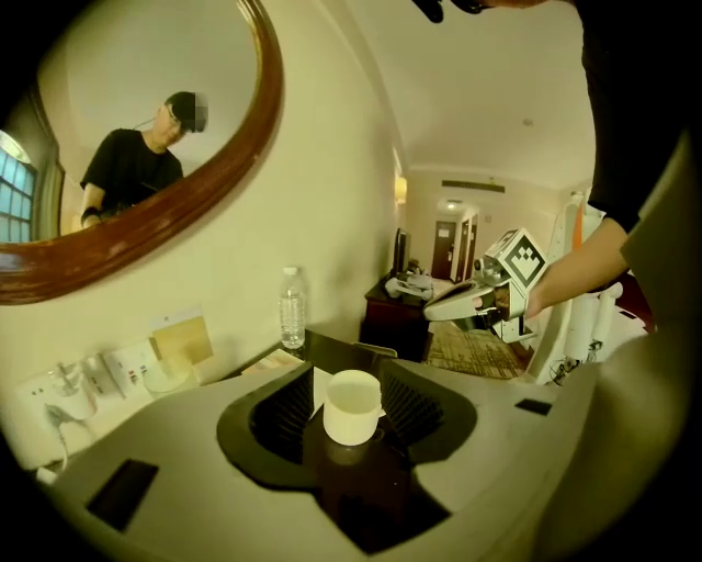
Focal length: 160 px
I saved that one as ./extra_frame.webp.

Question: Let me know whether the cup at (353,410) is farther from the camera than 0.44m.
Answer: no

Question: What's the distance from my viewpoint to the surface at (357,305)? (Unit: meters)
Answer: 1.06

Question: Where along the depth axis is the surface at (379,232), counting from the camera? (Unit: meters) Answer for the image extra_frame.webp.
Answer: 1.37

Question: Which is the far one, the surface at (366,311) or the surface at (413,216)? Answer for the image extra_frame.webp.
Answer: surface at (413,216)

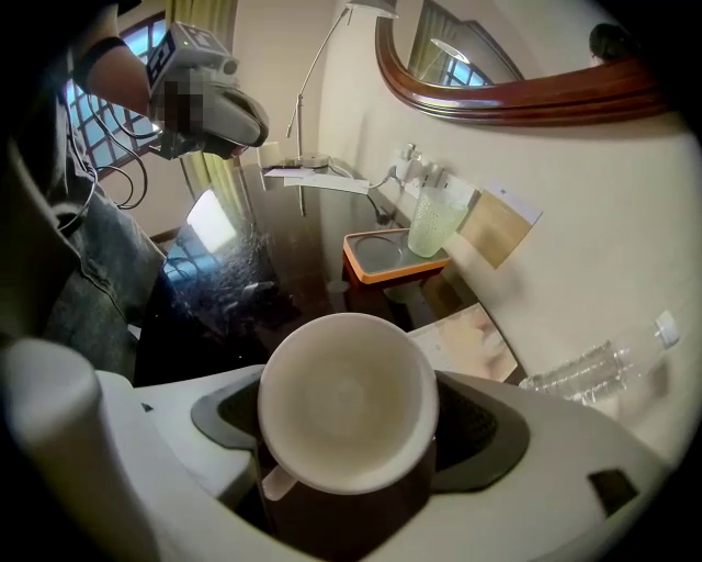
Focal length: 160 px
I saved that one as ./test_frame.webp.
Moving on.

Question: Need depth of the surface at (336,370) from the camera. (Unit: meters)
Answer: 0.10

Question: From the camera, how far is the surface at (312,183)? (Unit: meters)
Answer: 0.45

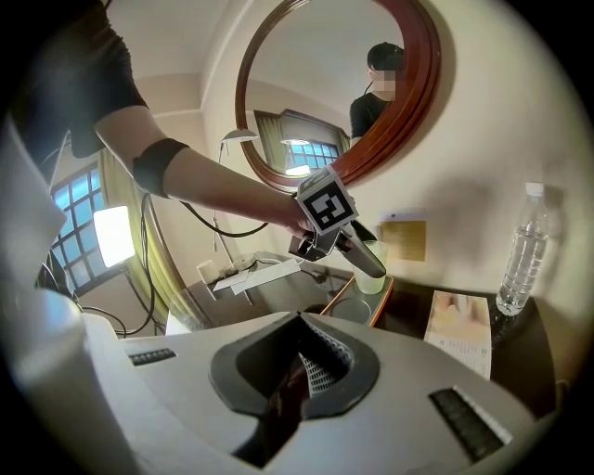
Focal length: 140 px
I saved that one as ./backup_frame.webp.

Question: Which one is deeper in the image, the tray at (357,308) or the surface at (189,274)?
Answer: surface at (189,274)

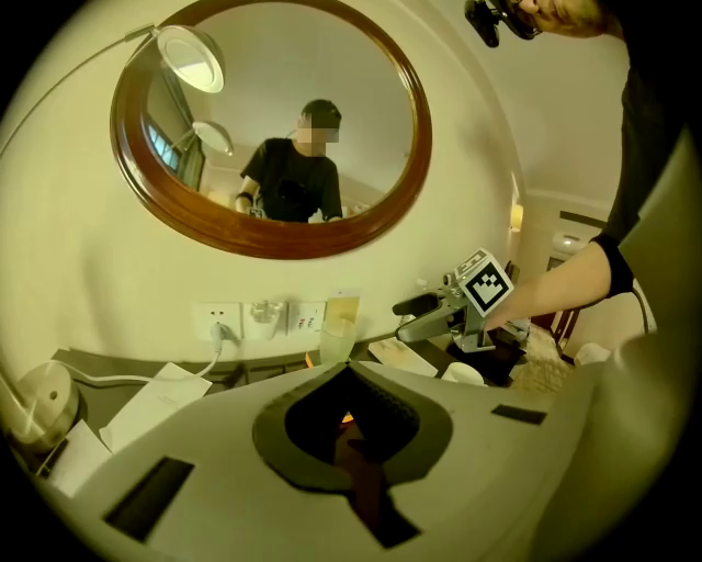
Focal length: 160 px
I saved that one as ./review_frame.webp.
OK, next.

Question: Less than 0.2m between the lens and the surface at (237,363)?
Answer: no

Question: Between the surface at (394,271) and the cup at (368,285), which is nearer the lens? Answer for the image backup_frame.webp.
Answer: cup at (368,285)

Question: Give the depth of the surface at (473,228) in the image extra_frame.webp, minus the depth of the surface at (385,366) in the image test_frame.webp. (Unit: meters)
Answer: 3.09

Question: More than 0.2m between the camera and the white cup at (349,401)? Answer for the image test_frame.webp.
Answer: no

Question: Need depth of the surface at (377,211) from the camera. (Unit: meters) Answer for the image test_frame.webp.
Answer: 0.40

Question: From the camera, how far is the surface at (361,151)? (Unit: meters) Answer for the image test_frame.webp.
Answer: 0.54

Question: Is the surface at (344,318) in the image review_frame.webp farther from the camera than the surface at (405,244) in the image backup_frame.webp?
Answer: yes

